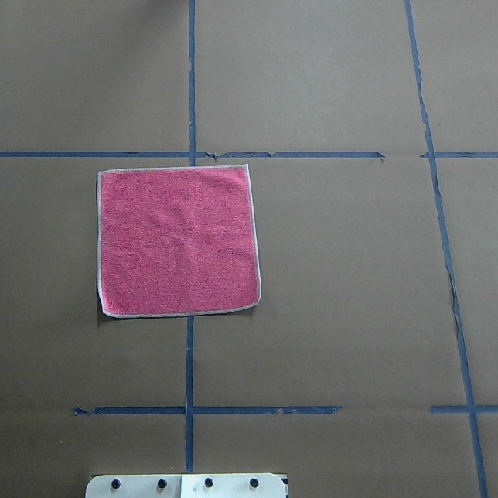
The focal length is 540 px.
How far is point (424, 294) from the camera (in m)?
0.819
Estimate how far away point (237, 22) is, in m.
0.990
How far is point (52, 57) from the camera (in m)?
0.968
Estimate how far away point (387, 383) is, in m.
0.770
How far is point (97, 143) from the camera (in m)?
0.902
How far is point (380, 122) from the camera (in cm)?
92.7
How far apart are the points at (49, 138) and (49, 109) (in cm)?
6.0
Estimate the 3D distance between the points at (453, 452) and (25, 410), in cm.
59.3
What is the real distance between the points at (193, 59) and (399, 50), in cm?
37.2
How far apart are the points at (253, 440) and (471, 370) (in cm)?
33.2
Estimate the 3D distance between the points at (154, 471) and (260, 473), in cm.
14.2
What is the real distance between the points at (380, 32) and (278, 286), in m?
0.518
